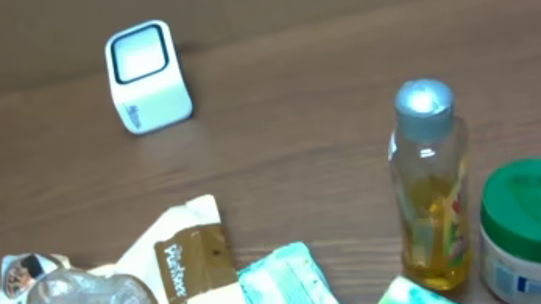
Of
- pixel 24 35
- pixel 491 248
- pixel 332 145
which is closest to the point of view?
pixel 491 248

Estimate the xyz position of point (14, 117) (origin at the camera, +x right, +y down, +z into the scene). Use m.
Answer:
(-0.402, -0.054, 0.751)

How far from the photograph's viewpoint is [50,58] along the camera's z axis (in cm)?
78.2

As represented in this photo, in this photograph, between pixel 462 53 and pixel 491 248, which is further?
pixel 462 53

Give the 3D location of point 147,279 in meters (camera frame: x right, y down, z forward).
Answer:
(-0.103, 0.107, 0.414)

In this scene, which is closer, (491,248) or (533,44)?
(491,248)

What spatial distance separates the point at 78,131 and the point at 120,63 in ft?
0.412

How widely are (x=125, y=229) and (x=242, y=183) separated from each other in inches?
5.12

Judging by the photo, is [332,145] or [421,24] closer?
[332,145]

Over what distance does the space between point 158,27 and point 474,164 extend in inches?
15.72

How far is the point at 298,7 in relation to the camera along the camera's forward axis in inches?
27.41

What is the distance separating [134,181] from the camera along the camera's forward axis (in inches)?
22.17

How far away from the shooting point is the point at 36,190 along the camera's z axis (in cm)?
59.7

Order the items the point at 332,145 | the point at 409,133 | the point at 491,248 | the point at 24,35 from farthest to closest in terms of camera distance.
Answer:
1. the point at 24,35
2. the point at 332,145
3. the point at 491,248
4. the point at 409,133

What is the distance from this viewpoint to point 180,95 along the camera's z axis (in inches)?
23.57

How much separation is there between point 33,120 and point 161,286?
44.5 cm

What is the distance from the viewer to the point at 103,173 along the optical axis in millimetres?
588

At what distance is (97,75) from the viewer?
774 mm

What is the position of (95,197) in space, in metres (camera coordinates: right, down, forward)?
(-0.200, 0.052, 0.560)

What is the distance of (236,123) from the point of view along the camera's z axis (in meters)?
0.589

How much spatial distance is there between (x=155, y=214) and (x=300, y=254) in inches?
7.08

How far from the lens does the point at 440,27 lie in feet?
2.033

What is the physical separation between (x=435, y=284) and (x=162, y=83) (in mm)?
368
